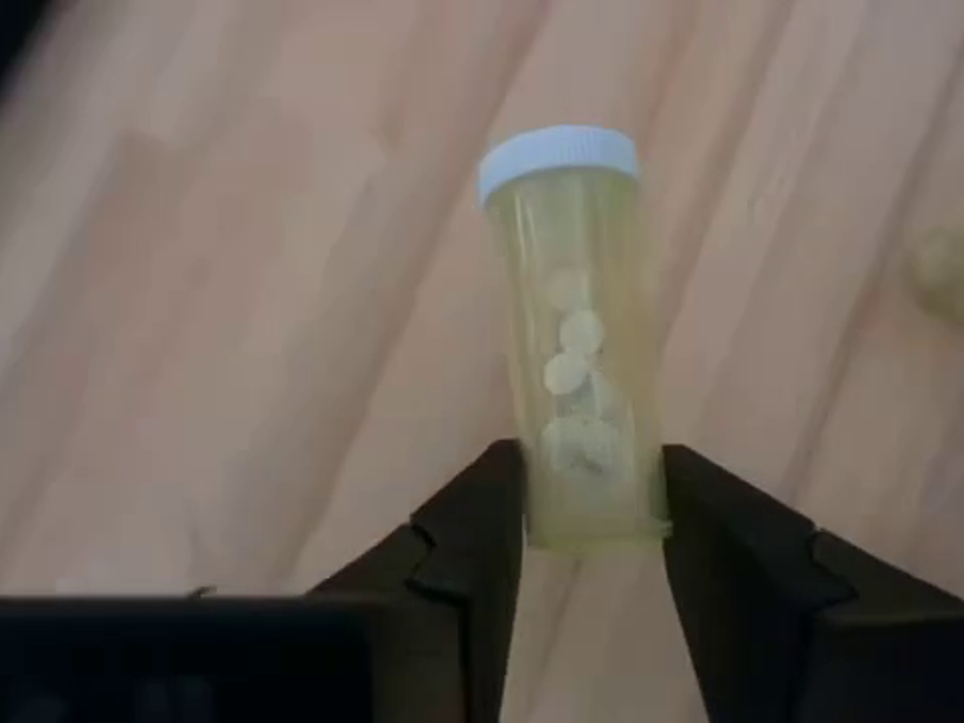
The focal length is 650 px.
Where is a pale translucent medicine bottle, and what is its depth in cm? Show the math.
Position in the image: (559, 171)
Edges: (553, 127), (594, 542)
Size in the image = sqrt((594 - 553)^2 + (542 - 127)^2) = 417 px
Physical size: about 6.0 cm
Distance from the camera = focal length * physical size / size in the image = 650 * 6.0 / 417 = 9.4 cm
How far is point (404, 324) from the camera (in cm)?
14.2
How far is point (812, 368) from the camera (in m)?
0.13
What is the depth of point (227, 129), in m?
0.16
